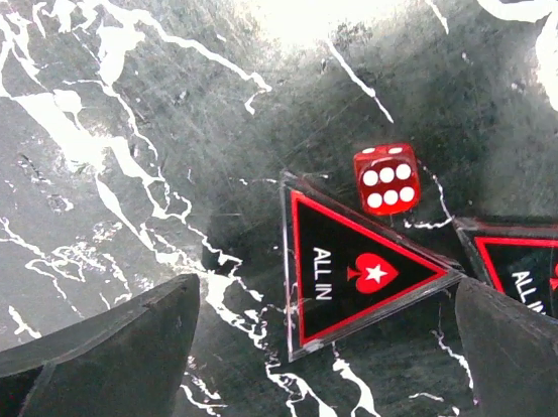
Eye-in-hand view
**Question:** L/R offset to the red die from the tips, in centimetres?
**Answer:** 2 centimeters to the right

**Question:** To grab the triangle @ (362, 272), do I steer left or right?
A: right
B: left
**Answer:** A: right

**Question:** How far back from the lens is the red die?
A: 12 centimeters
B: 25 centimeters
C: 52 centimeters
**Answer:** A: 12 centimeters

